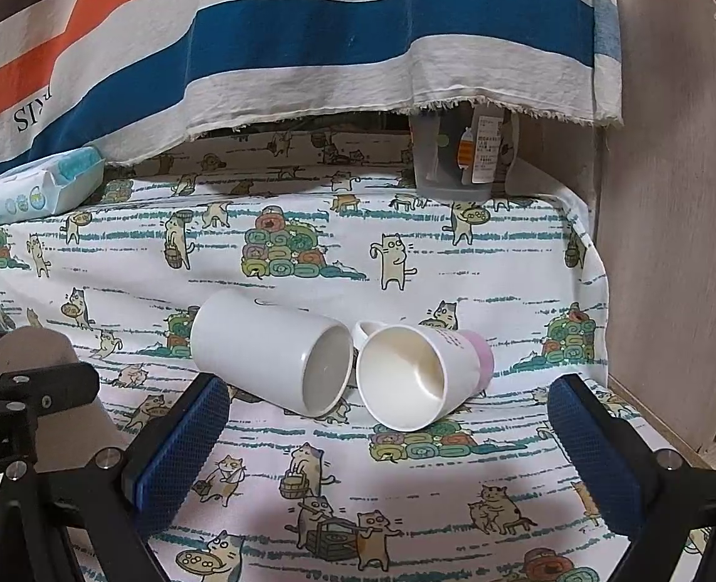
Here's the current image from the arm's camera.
The spot at [357, 88] is how far from the camera? 12.7 inches
Using depth, how far is the spot at [715, 288] from the spot at [682, 69]? 6.7 inches
Would you say the spot at [453, 234] or the spot at [715, 288] is farther from the camera? the spot at [453, 234]
If you stretched a string from the spot at [580, 12] straight to the spot at [634, 25], how long would it be? 2.2 inches
From the camera, how far is the spot at [682, 69]? 7.0 inches
Find the depth of the spot at [634, 25]. 8.3 inches
Do you think the spot at [580, 12] or the spot at [164, 275] is closer to the camera? the spot at [580, 12]
